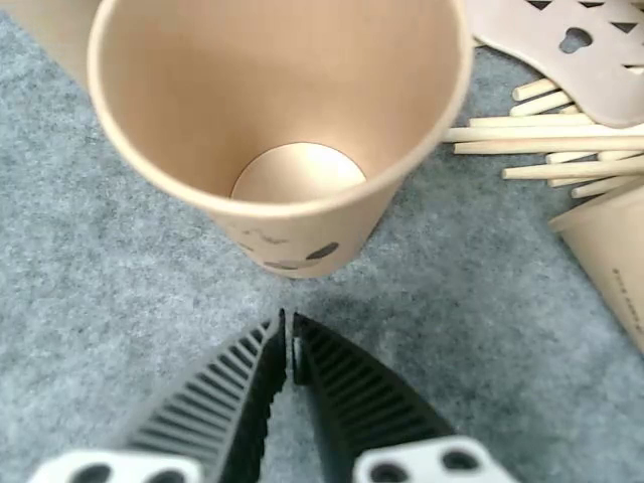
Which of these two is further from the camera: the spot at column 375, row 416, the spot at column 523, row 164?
spot at column 523, row 164

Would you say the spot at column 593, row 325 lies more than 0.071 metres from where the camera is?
yes

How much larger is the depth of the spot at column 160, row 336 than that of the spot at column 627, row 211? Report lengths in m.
0.034

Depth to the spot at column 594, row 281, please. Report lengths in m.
0.155

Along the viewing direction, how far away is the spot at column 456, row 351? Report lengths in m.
0.159

